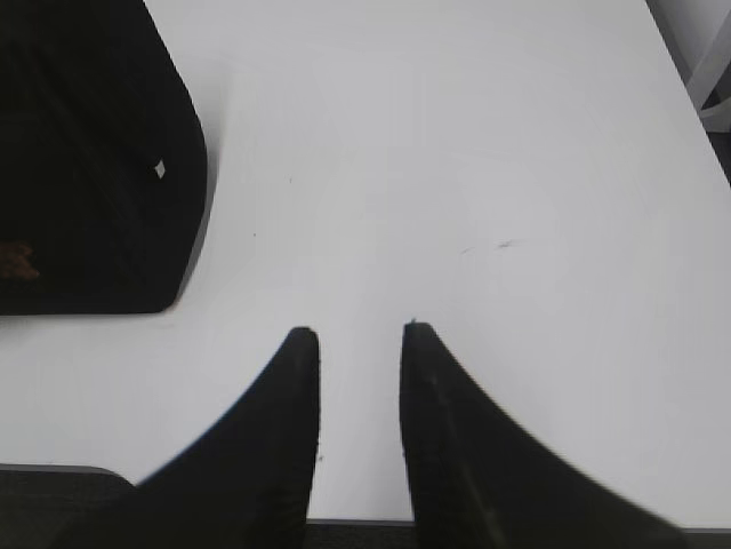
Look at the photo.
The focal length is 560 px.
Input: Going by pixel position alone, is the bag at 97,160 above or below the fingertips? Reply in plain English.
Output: In the camera image, the bag at 97,160 is above the fingertips.
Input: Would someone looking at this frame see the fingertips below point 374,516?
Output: No.
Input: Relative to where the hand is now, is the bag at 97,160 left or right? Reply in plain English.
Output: The lateral correction needed for the bag at 97,160 is to the left.
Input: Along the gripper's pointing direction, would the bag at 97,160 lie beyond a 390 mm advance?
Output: No
